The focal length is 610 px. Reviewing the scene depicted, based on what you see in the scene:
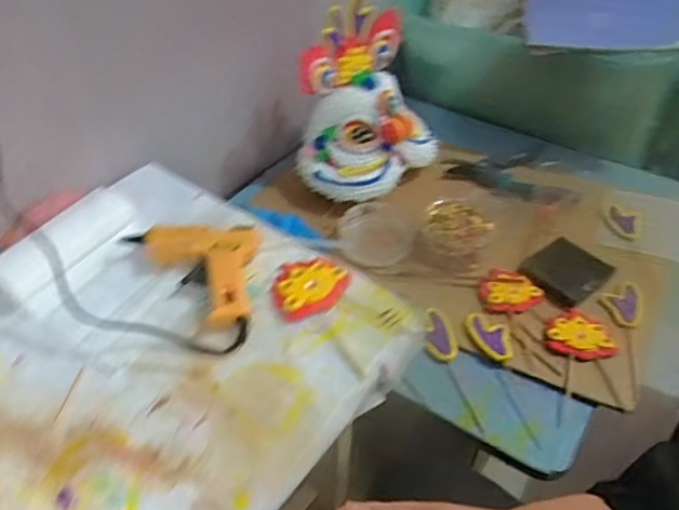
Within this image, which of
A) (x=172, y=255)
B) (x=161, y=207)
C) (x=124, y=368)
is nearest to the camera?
(x=124, y=368)

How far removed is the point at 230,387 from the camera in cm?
55.2

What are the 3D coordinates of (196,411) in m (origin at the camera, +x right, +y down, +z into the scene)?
(-0.126, 0.137, 0.534)

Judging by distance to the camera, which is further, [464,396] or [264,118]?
[264,118]

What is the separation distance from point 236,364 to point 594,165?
76.0cm

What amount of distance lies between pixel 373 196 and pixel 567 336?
345mm

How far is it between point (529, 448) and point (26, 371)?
1.727 feet

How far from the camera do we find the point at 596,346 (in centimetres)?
76.7

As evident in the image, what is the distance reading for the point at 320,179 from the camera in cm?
94.1

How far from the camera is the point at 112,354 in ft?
1.902

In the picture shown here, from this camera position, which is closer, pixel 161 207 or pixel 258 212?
pixel 161 207

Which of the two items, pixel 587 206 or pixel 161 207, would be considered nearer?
pixel 161 207

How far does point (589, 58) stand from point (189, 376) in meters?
0.853

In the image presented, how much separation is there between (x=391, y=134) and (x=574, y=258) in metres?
0.319

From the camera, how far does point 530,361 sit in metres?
0.765

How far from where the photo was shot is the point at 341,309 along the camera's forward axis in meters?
0.618

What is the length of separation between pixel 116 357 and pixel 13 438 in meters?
0.110

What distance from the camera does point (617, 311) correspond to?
2.671 feet

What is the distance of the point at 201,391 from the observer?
21.65 inches

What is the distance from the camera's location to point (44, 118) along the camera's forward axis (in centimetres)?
71.0

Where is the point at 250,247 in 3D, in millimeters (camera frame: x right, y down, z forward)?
(-95, -7, 648)

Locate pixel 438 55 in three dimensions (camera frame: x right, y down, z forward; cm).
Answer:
(17.9, -36.2, 112.4)

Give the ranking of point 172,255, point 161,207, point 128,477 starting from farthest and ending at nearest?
point 161,207
point 172,255
point 128,477
